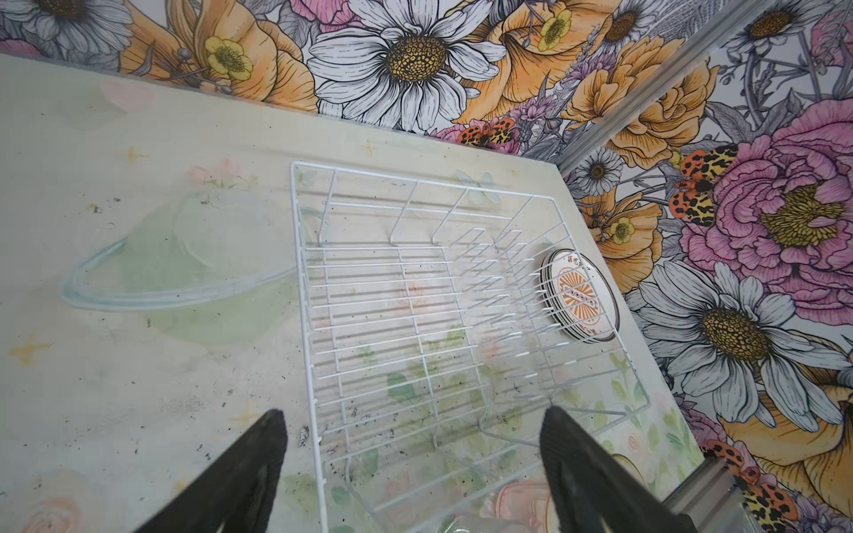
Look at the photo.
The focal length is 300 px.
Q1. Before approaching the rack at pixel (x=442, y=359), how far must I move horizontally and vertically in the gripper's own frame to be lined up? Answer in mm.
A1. 42 millimeters to the right, 228 millimeters down

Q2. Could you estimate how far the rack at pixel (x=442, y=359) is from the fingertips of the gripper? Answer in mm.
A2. 348 millimeters

